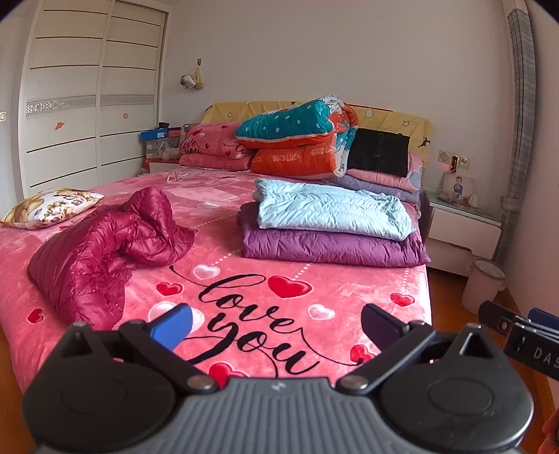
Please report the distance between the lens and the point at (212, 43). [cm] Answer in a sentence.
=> The point at (212, 43) has a depth from the camera of 192.2 centimeters.
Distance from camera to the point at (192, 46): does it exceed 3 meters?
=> no
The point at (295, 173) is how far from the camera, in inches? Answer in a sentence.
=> The distance between the lens and the point at (295, 173) is 58.4 inches.
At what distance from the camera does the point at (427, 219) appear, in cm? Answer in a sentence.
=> Seen from the camera, the point at (427, 219) lies at a depth of 140.2 centimeters.
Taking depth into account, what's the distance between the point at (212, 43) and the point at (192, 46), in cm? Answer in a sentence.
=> The real-world distance between the point at (212, 43) and the point at (192, 46) is approximately 27.8 centimeters.
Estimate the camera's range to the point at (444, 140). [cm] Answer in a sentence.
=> From the lens, the point at (444, 140) is about 148.4 centimeters away.
